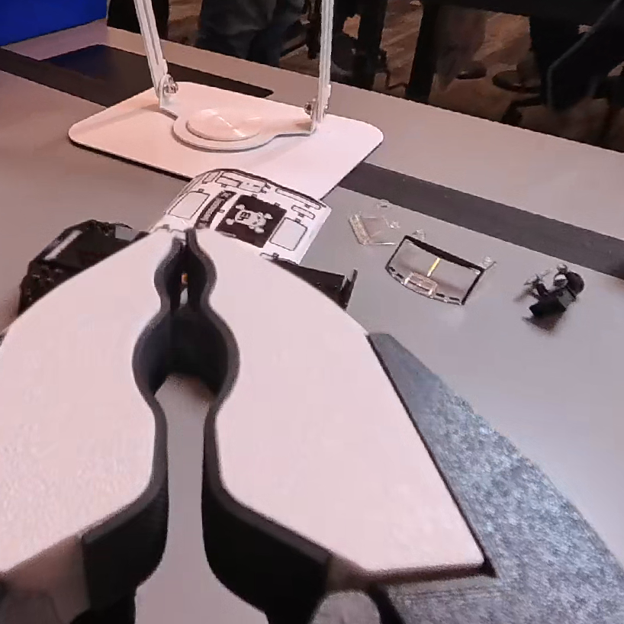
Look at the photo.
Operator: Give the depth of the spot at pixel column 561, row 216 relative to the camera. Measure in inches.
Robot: 17.5
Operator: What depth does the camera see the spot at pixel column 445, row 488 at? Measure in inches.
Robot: 3.1
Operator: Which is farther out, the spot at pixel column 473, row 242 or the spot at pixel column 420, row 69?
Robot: spot at pixel column 420, row 69
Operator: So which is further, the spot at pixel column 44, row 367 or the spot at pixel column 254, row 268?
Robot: spot at pixel column 254, row 268
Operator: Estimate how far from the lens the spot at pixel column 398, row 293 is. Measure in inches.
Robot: 14.0
